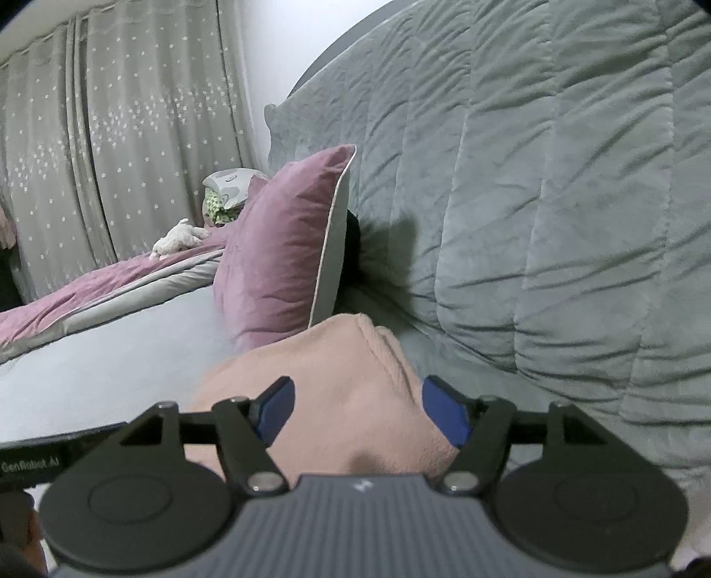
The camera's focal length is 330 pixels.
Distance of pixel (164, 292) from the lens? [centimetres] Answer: 96.8
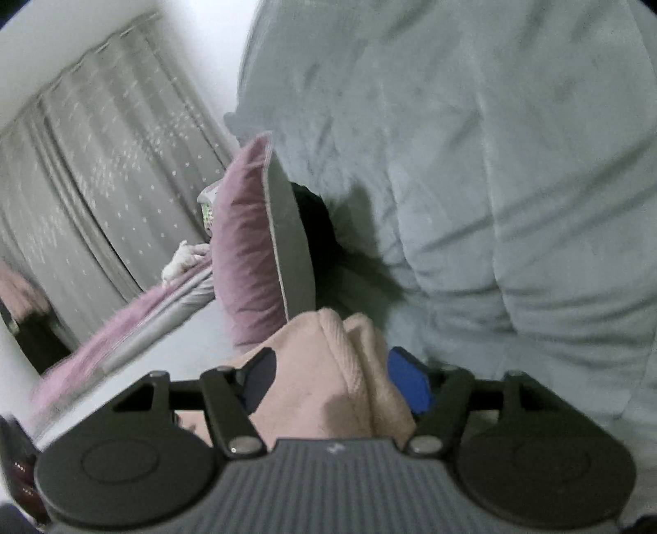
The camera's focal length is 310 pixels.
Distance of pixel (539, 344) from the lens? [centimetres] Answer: 20.8
